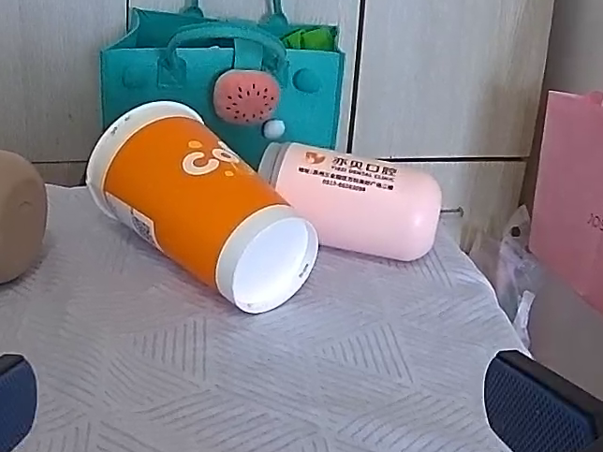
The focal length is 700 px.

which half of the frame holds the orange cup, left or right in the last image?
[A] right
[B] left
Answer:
B
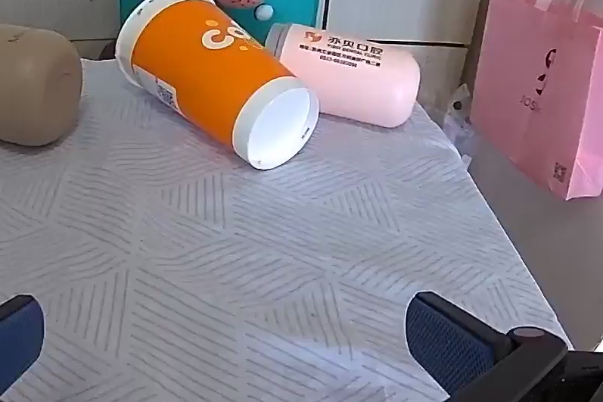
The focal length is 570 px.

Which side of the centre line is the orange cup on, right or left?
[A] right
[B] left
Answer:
B
